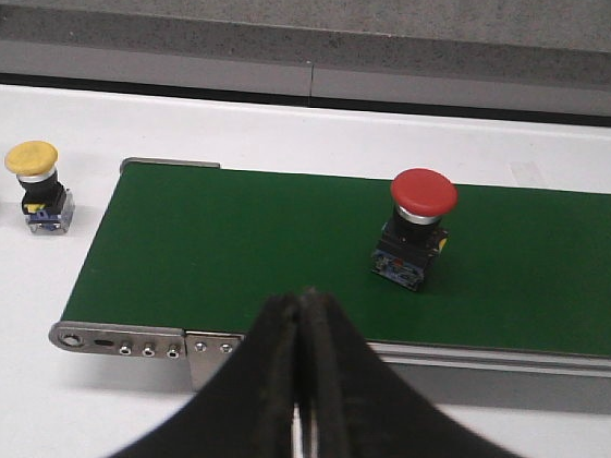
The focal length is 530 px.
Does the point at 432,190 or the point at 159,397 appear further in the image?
the point at 159,397

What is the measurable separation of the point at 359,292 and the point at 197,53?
0.35 metres

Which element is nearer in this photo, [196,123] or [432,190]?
[432,190]

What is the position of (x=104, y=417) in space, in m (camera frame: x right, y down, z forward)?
(-0.131, 0.122, 0.354)

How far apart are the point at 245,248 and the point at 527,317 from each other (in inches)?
7.41

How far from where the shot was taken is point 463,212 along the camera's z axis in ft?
1.34

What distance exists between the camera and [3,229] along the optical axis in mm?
455

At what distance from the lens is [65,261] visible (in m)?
0.44

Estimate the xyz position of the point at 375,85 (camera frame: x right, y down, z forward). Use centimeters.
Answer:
(7.8, -16.0, 59.2)

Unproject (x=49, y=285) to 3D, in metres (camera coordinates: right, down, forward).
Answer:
(-0.201, 0.044, 0.421)

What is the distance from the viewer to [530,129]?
0.61 meters

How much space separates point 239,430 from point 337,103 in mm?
571

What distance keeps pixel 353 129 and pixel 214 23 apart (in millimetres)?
183

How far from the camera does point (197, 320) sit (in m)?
0.33

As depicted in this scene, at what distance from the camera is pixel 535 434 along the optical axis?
0.37m

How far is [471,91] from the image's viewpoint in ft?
1.94

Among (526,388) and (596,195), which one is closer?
(526,388)

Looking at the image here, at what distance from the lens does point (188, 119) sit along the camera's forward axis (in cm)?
57.8

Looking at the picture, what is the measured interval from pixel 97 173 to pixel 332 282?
28.3 cm

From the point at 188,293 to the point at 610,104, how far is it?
514mm

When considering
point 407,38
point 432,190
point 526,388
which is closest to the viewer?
point 432,190

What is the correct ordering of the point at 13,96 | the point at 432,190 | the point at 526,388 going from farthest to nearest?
1. the point at 13,96
2. the point at 526,388
3. the point at 432,190

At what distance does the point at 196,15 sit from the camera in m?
0.54
